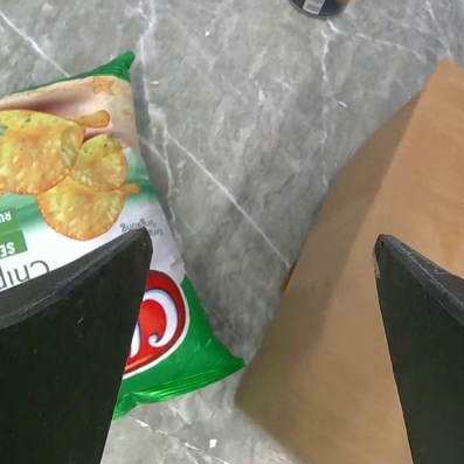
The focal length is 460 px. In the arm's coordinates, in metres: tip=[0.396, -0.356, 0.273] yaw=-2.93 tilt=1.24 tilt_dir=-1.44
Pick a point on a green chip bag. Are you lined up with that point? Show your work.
Green chip bag: pixel (37, 174)
Where the gripper would land if it went straight down: (208, 312)
Error right in the picture ≈ -0.122 m
Error up in the picture ≈ 0.075 m
Picture right, in the arm's axes = (cos(yaw), sin(yaw)) = (cos(-2.93), sin(-2.93)) = (-0.978, -0.210)
Picture up, in the arm's axes = (-sin(yaw), cos(yaw)) = (0.210, -0.978)
Move = error right × picture right + error up × picture up = -0.122 × (-0.978, -0.210) + 0.075 × (0.210, -0.978) = (0.135, -0.048) m
New position = tip + move = (0.396, -0.356) + (0.135, -0.048) = (0.531, -0.404) m
Distance to move = √(0.135² + (-0.048)²) = 0.143 m
Lined up (within 0.02 m)? 0.143 ≥ 0.02, so no
